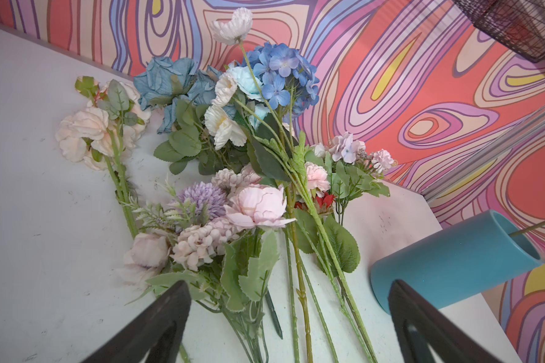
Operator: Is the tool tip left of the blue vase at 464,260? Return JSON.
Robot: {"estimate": true}
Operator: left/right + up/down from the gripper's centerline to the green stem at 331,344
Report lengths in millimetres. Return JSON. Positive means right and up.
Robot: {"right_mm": 59, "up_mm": -228}
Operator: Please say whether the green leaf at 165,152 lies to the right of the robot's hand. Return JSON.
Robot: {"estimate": false}
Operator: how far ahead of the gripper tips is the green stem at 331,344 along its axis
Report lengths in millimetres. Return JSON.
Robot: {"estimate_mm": 91}
